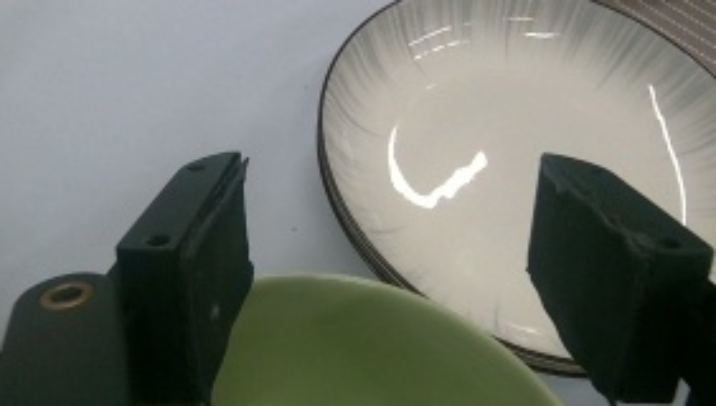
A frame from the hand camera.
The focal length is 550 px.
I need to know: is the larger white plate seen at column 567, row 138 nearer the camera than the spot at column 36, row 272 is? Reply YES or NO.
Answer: NO
